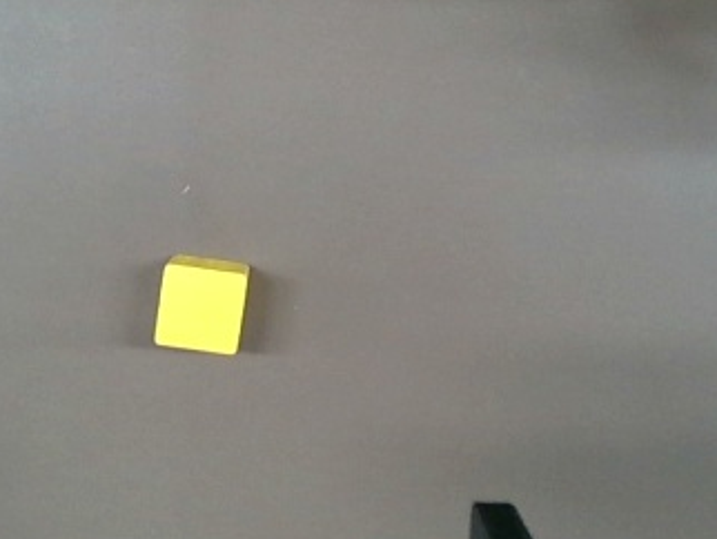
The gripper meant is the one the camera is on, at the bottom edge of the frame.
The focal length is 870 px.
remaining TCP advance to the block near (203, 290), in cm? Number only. 34.5
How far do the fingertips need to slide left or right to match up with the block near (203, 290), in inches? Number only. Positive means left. 1.3
